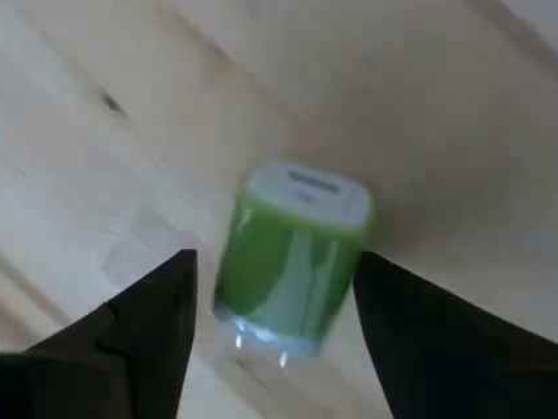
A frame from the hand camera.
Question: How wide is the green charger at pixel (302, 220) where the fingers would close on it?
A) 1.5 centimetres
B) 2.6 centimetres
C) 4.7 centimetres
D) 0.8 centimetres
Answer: B) 2.6 centimetres

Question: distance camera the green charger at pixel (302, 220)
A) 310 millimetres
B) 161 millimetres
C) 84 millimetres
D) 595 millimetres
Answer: C) 84 millimetres

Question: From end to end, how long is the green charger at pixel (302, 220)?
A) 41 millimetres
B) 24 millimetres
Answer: A) 41 millimetres

